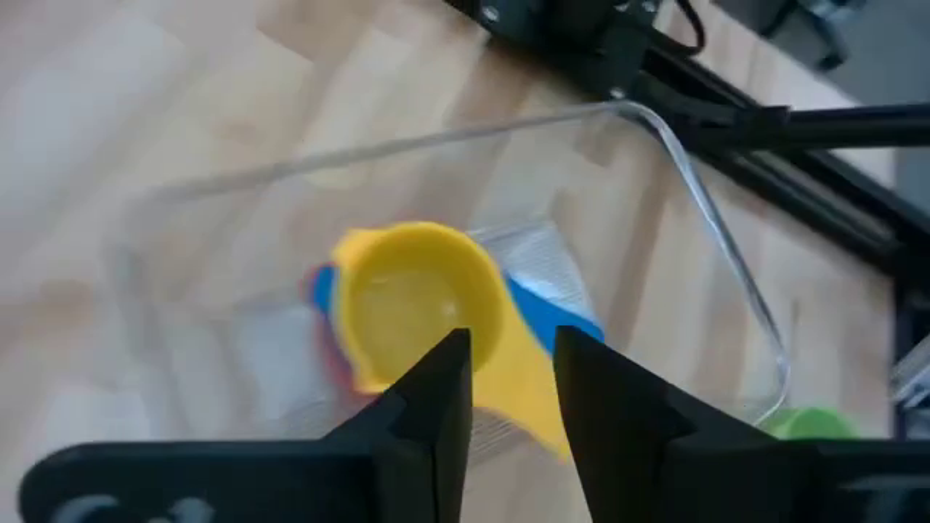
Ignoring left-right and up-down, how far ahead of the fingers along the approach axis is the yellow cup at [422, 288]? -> Approximately 0.129m.
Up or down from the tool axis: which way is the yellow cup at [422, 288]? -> Down.
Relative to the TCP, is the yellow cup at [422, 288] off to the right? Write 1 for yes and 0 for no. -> 0
